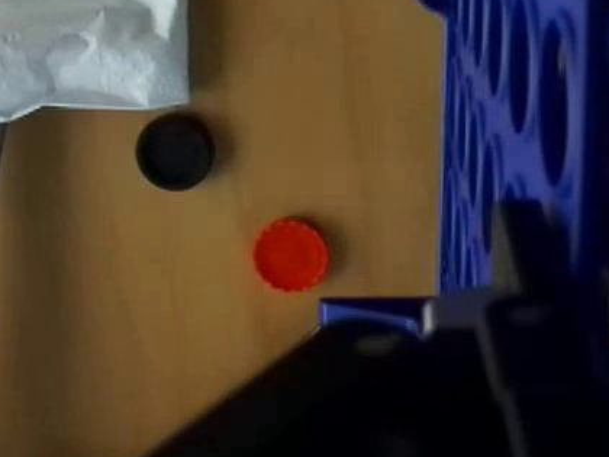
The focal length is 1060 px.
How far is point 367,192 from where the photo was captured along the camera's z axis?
42.8cm

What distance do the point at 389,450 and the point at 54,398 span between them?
1.227 feet

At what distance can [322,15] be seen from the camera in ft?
1.33

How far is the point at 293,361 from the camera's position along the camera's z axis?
0.392ft

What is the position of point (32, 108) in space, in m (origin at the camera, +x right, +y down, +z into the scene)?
(-0.100, -0.045, 0.404)

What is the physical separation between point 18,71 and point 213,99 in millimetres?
73

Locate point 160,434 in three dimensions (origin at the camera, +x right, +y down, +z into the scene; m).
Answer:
(-0.061, 0.087, 0.472)

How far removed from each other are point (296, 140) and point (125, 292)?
0.10 meters

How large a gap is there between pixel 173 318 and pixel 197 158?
7.2 centimetres

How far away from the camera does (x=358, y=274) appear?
17.35 inches

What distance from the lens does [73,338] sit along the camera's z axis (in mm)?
462

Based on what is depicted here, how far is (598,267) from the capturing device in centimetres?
13.7

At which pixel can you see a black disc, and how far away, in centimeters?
(176, 153), 42.4 centimeters

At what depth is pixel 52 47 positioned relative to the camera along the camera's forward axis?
400 millimetres

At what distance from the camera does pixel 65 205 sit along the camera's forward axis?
0.44m
